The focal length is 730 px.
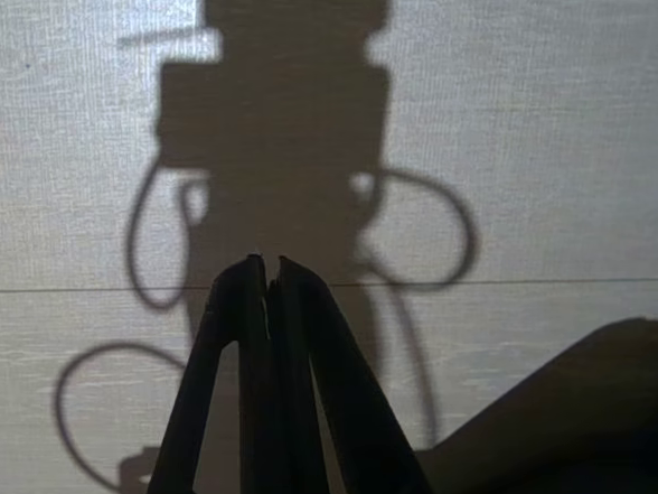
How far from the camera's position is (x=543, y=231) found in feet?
1.55

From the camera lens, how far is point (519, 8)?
430 millimetres

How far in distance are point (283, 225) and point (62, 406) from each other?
19.3 centimetres

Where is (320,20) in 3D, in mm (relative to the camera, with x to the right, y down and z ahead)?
(-7, -123, 415)

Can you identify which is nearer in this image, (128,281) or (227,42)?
(227,42)

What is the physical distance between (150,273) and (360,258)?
5.17 inches

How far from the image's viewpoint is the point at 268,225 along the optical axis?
0.45 metres

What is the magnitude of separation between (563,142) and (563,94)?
2.7cm

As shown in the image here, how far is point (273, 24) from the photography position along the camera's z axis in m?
0.41

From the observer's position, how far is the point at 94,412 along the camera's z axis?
465 millimetres

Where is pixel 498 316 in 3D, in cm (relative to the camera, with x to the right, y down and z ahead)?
(10.6, 4.6, 48.6)

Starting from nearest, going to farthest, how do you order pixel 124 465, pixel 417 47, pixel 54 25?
pixel 54 25 → pixel 417 47 → pixel 124 465

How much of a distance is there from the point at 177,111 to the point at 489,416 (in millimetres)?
290

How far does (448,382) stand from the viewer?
49.6cm

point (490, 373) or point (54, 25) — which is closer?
point (54, 25)

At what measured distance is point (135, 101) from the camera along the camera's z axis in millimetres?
412

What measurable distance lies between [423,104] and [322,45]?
0.07m

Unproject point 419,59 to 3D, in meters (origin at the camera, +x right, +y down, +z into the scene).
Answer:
(0.048, -0.103, 0.430)

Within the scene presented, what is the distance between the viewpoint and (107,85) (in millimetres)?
407

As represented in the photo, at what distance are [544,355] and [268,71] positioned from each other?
0.26 metres

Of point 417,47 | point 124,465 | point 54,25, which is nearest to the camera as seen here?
point 54,25

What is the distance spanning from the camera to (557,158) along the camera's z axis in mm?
460

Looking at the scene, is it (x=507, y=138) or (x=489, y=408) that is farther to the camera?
(x=489, y=408)
